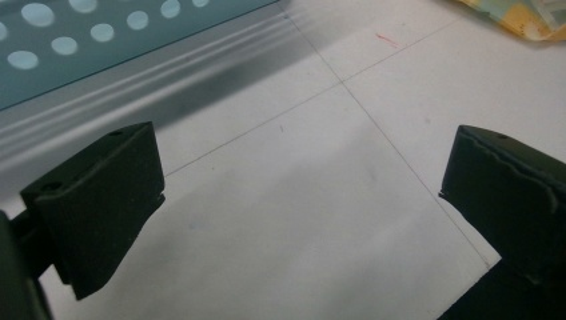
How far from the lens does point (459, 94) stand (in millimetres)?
159

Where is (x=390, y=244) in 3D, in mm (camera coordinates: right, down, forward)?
(47, 37, 126)

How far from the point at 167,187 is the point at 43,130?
61mm

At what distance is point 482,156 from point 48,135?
0.531 feet

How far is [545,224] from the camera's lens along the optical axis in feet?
0.188

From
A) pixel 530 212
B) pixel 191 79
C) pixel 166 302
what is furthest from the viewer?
pixel 191 79

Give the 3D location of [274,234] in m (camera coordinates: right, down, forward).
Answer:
(-0.004, 0.031, 0.122)

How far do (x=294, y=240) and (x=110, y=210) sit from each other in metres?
0.076

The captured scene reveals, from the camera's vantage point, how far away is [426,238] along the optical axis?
0.421ft

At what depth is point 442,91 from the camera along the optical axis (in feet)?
0.521

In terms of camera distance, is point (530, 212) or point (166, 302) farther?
point (166, 302)

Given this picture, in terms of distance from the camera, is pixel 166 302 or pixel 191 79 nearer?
pixel 166 302

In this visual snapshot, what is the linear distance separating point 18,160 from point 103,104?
4.0 centimetres

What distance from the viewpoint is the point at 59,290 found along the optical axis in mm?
97

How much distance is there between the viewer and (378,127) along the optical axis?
0.146 meters

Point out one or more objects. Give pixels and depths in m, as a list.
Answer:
- blue basket [100,40]: 0.122 m

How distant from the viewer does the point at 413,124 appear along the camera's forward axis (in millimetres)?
149

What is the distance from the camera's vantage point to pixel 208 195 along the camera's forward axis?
12.5 cm
